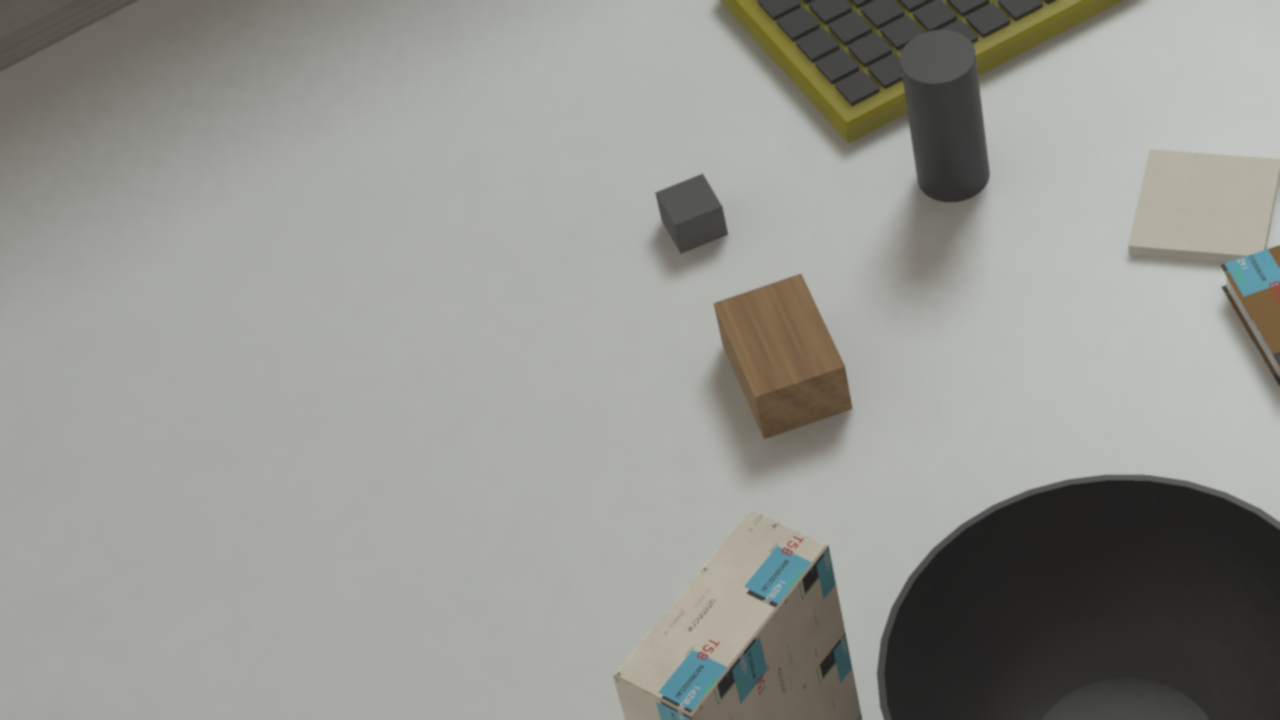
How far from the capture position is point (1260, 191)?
1612 millimetres

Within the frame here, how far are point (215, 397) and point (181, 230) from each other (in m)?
0.116

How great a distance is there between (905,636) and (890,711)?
4.4cm

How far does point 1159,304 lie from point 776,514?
0.677 ft

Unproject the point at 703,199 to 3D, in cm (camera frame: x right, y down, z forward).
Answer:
(3.0, -7.7, 164.6)

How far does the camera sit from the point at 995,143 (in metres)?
1.668

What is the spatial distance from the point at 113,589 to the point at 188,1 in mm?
390

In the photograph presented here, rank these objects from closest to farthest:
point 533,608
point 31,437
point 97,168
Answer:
point 533,608
point 31,437
point 97,168

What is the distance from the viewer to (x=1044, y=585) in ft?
4.768

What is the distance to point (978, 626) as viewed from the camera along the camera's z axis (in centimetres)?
144.4

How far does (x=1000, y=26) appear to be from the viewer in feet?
5.565

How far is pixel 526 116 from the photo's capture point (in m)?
1.732

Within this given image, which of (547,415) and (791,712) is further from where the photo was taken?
(547,415)

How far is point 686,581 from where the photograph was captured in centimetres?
152.4

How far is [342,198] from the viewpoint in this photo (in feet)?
5.625

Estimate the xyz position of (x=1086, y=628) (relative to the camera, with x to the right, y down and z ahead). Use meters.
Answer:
(0.189, 0.114, 1.456)

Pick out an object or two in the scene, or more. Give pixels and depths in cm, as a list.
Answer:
- tile (1204,206): 161.1 cm
- cylinder (945,115): 160.2 cm

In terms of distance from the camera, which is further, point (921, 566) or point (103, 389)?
point (103, 389)
